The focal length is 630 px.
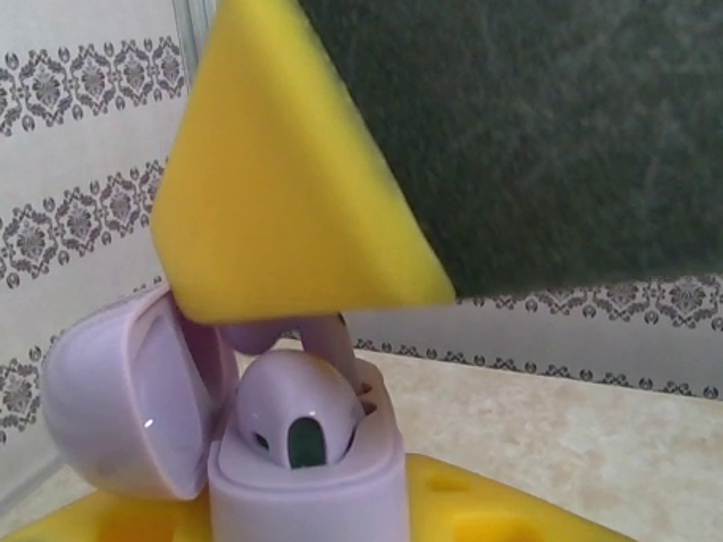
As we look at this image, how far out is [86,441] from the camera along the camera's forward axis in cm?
6.1

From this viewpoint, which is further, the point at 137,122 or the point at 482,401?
the point at 137,122

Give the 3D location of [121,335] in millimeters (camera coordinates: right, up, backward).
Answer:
(-24, -6, -61)

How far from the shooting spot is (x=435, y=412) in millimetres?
613

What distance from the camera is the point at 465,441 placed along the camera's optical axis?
0.570 meters

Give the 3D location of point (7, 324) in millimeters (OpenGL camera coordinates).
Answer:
(-325, -49, -549)

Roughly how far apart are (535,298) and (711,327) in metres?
0.170

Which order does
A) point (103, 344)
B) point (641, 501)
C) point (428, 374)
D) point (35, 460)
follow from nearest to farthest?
point (103, 344) < point (641, 501) < point (35, 460) < point (428, 374)

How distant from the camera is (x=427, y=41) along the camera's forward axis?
0.048 m

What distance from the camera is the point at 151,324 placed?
6.6 centimetres

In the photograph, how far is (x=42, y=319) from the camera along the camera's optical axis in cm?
58.4

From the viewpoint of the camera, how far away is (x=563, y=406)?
1.988 feet

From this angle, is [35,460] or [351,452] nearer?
[351,452]

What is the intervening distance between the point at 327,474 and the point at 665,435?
58.0 cm

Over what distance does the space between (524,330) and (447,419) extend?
176 millimetres

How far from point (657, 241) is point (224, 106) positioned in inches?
1.49

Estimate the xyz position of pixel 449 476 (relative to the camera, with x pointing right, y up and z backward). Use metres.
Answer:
(0.011, -0.026, -0.080)

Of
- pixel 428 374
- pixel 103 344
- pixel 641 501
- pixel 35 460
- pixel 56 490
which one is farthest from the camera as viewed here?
pixel 428 374

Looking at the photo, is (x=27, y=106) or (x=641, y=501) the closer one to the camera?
(x=641, y=501)

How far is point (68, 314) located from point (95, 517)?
60.8 centimetres

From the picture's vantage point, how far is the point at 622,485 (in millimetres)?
505

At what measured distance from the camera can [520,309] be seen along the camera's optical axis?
2.358 ft

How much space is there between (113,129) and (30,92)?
0.343 ft
